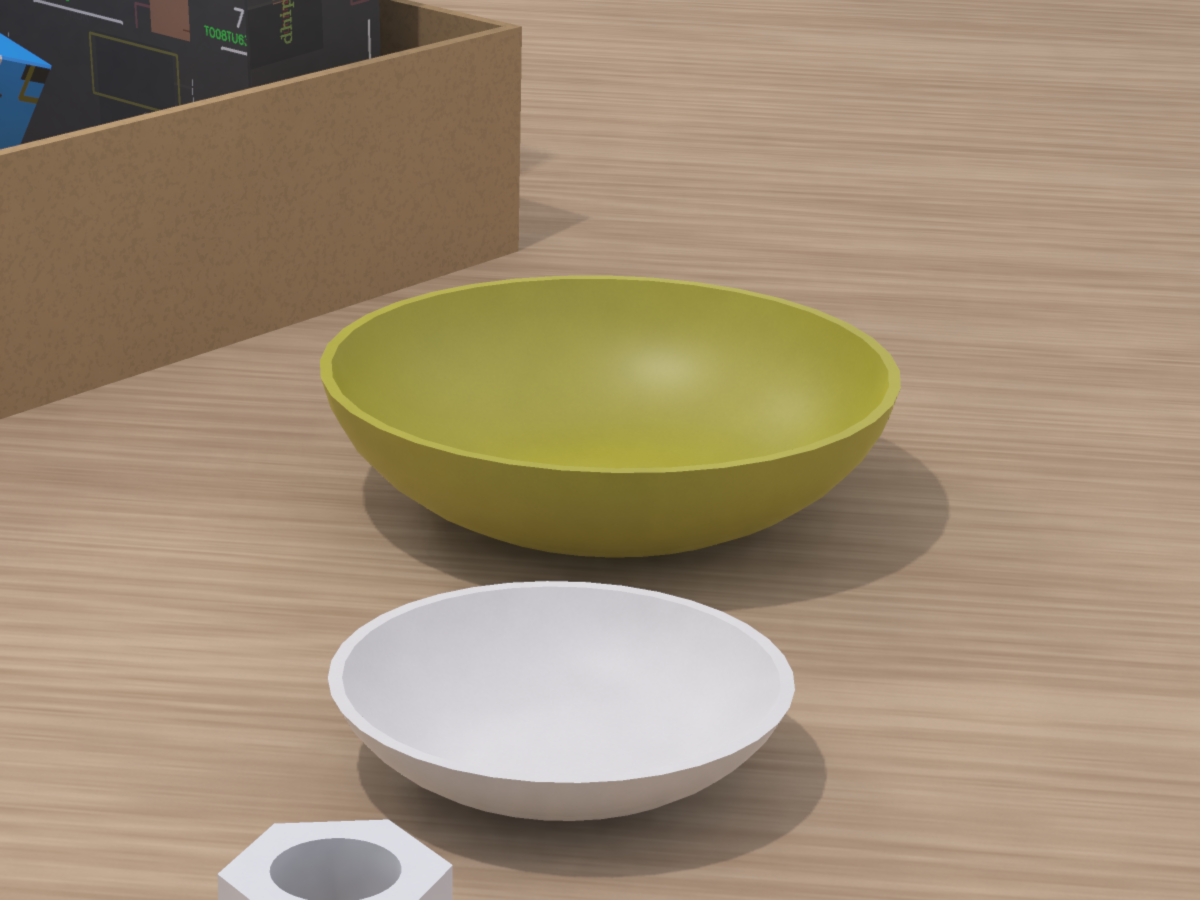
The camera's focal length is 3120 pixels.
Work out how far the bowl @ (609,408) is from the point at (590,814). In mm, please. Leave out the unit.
239

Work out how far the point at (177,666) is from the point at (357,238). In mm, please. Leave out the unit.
266

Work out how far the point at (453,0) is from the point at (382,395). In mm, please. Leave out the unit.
553

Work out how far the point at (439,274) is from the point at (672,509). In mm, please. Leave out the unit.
268

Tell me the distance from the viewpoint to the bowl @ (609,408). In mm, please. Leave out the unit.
859

